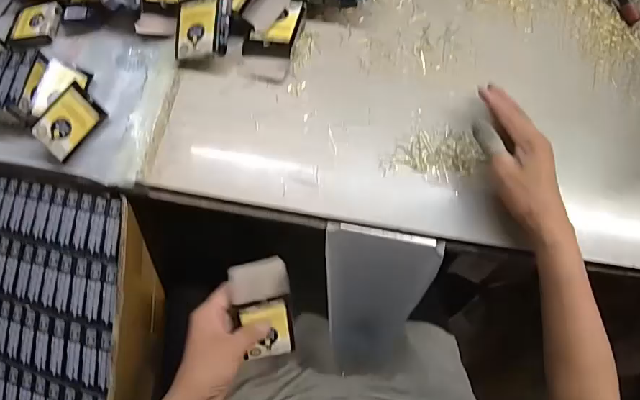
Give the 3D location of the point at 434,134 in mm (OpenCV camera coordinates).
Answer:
(120, -67, 447)

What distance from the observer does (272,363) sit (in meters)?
0.55

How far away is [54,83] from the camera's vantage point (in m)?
0.41

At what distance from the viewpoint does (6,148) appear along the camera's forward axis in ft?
1.37

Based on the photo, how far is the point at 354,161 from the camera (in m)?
0.44

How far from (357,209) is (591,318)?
24.9cm

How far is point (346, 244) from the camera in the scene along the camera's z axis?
436mm

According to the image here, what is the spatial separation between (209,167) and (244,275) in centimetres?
11.2

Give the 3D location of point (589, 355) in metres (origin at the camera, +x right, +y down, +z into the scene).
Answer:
(0.239, 0.136, 0.320)

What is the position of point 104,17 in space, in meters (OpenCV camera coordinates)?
(-0.261, -0.223, 0.459)

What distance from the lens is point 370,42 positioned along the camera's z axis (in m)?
0.47

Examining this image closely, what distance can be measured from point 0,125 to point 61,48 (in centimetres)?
12.2

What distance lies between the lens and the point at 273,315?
0.42 metres

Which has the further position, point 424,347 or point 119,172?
point 424,347

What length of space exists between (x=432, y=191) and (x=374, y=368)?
0.26m

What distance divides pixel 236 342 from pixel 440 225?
0.22 metres

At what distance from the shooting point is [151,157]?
43.1 cm

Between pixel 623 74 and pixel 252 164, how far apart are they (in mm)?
504

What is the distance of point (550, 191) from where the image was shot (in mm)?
366
